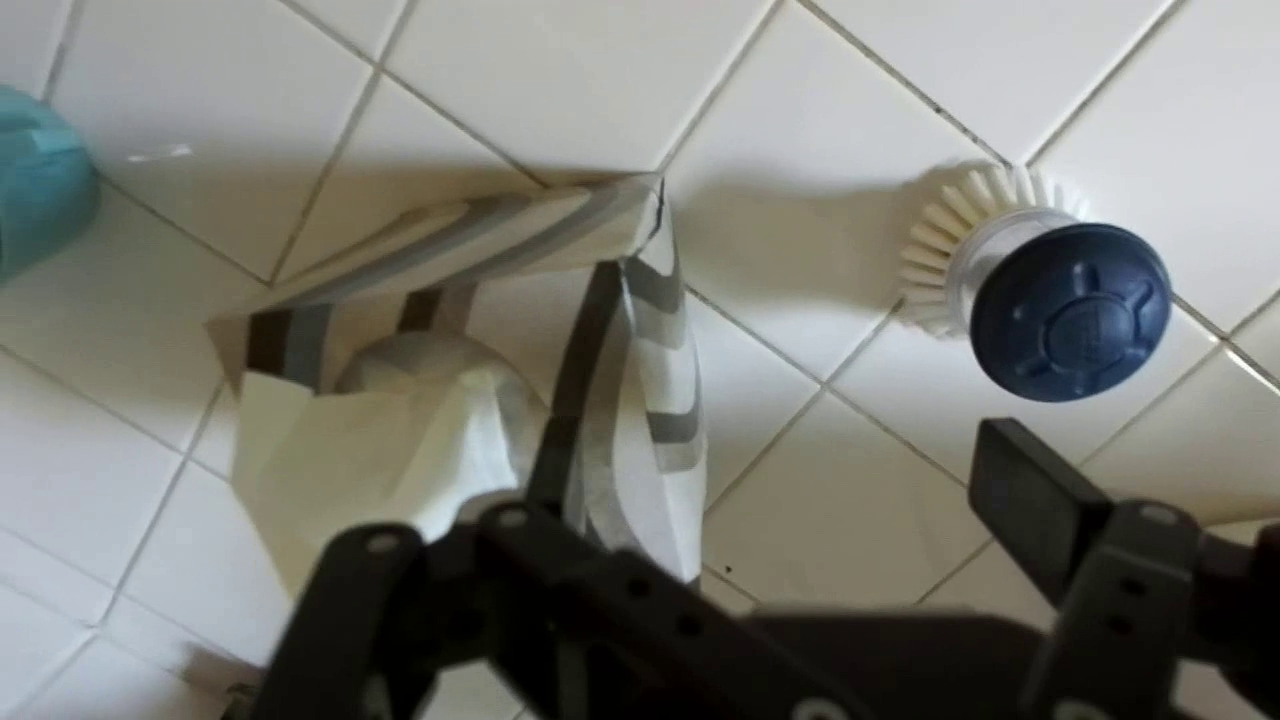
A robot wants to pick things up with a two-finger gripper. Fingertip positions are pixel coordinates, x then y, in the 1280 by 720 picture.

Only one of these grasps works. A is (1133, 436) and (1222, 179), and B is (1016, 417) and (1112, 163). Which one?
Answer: B

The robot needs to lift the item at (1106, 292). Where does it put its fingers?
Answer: [[953, 383], [1142, 197]]

